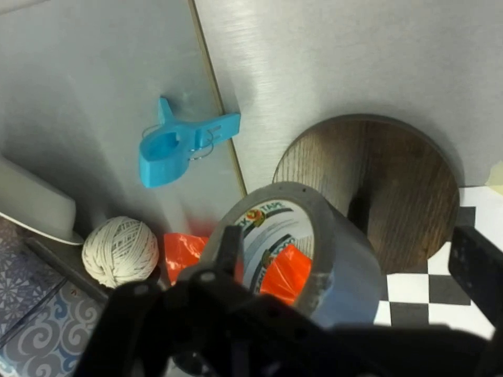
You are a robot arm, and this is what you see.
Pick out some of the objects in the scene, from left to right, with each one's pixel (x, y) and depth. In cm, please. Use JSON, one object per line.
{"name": "white twine ball", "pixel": [121, 250], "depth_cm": 40.5}
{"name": "blue plastic clip", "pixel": [165, 154], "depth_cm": 28.0}
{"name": "orange plastic bag", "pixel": [182, 251], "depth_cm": 42.1}
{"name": "round wooden board", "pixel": [411, 191], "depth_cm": 34.0}

